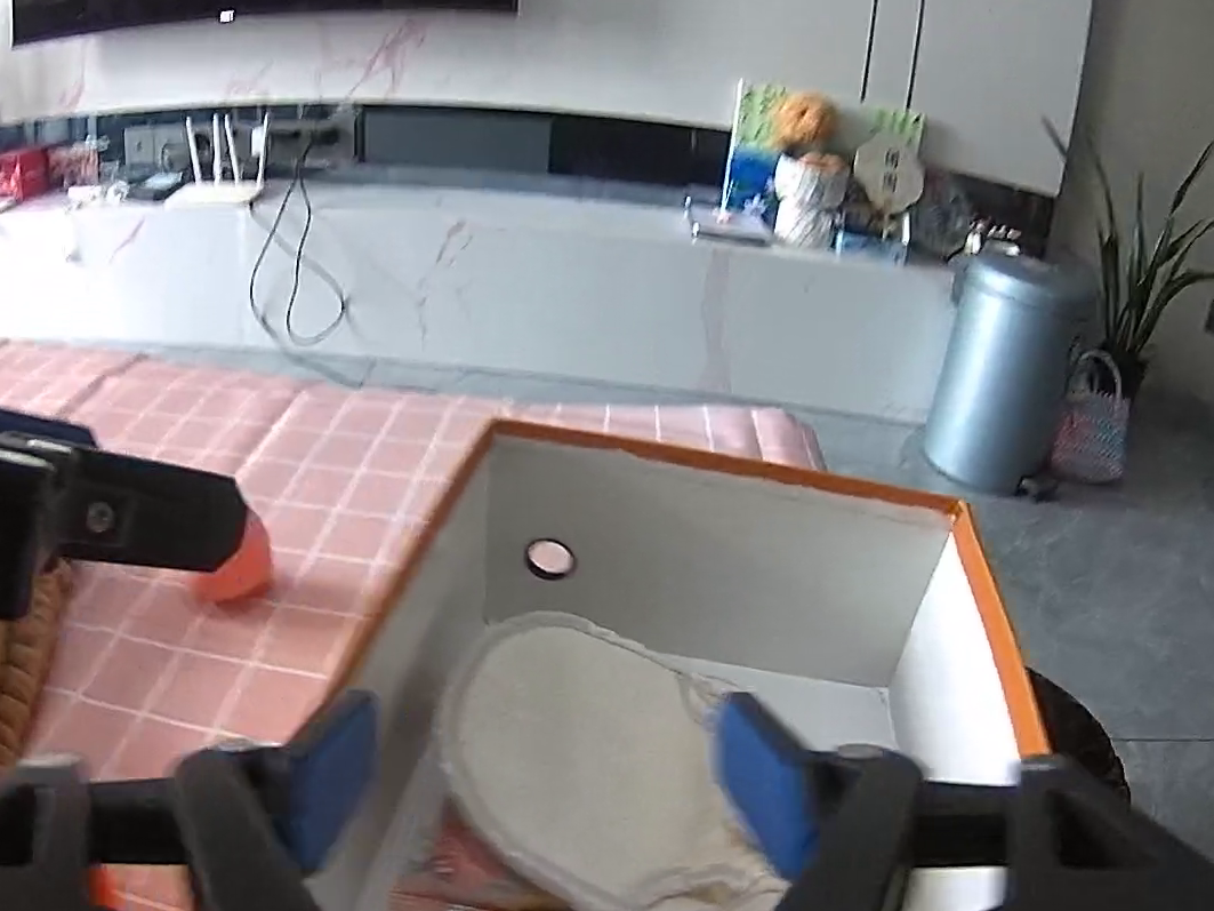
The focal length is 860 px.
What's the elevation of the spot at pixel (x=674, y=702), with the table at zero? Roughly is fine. 5 centimetres.
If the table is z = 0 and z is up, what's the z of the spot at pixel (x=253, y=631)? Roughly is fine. 0 centimetres.
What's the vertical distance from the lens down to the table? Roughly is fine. 27 centimetres.
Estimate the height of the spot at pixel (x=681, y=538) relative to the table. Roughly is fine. 7 centimetres.
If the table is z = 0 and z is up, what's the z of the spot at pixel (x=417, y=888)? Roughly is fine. 2 centimetres.
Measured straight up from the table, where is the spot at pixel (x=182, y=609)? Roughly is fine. 0 centimetres.
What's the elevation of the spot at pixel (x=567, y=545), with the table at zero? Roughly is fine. 6 centimetres.
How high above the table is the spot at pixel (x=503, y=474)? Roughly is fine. 9 centimetres.
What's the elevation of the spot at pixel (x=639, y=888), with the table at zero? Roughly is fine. 4 centimetres.
